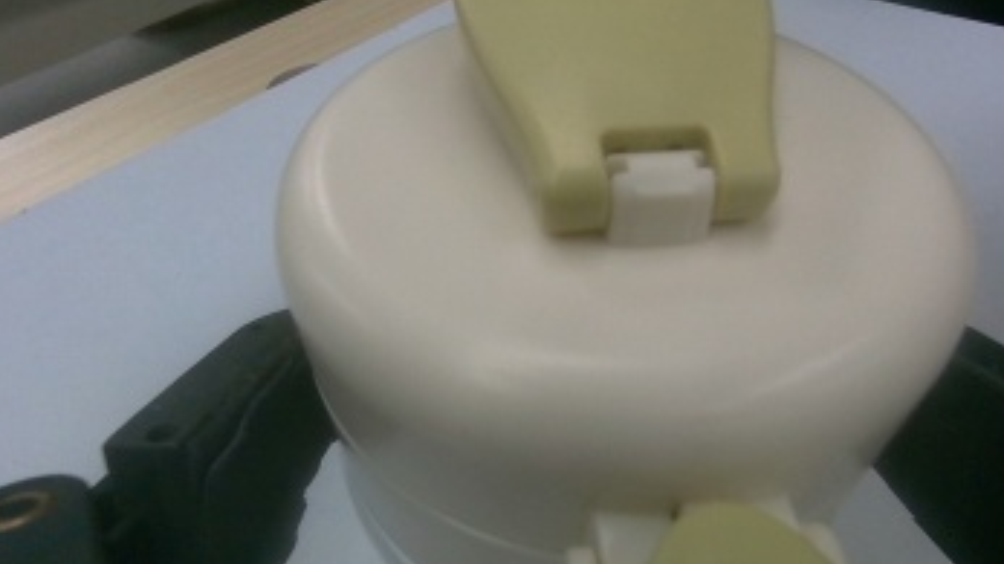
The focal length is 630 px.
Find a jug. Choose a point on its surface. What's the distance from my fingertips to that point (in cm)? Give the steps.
Where the fingertips would meet: at (586, 337), depth ≈ 11.4 cm
Jug: at (623, 232), depth ≈ 5.9 cm
Ahead = object depth - fingertip depth = 5.9 - 11.4 = -5.5 cm
Right of the fingertips ≈ -0.1 cm
Down from the fingertips ≈ -1.3 cm
Distance = √(ahead² + right² + down²) = √((-5.5)² + (-0.1)² + (-1.3)²) = 5.7 cm
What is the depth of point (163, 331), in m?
0.201
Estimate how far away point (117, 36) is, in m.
1.271
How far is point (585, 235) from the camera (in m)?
0.060
